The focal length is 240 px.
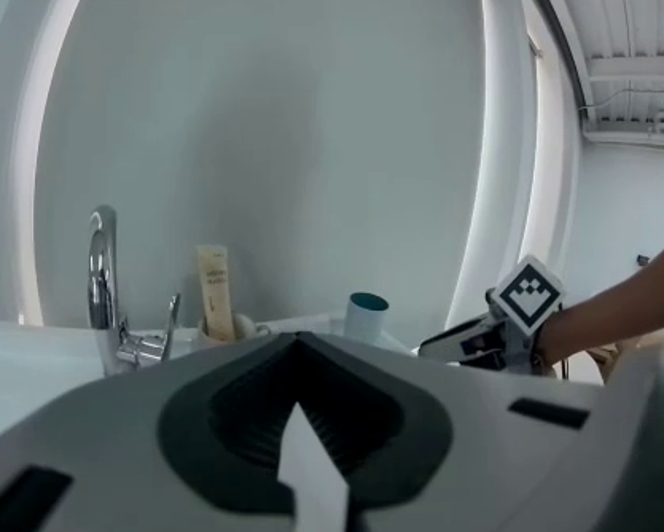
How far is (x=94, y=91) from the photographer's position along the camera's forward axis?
0.23 meters

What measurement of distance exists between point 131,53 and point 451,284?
1.32m

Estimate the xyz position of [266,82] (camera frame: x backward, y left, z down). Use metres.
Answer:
(-0.396, 0.127, -0.383)

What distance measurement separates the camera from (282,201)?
510 mm

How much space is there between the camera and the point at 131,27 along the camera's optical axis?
8.26 inches

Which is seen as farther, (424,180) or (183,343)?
(424,180)

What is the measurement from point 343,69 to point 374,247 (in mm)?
499

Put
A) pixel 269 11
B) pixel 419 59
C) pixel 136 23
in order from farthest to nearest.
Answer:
pixel 419 59 → pixel 269 11 → pixel 136 23

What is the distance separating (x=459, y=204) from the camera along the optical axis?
0.93m

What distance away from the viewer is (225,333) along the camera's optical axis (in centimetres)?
33.0

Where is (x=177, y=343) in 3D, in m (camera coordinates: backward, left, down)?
(-0.338, 0.241, 0.134)

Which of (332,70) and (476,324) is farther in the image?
(332,70)

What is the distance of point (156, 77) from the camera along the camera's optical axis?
0.28 m

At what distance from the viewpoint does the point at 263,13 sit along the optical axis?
328 mm

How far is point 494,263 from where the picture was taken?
1000 mm

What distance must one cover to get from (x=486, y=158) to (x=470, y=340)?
1021mm

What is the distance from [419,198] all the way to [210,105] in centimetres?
67.1

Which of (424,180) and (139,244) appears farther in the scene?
(424,180)

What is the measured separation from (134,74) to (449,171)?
3.245 ft

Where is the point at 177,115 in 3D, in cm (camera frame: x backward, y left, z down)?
(-33.1, 28.4, -27.5)

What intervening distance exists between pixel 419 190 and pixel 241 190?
57.5 cm

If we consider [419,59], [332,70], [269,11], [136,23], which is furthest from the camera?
[419,59]

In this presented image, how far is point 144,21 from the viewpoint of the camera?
217 mm
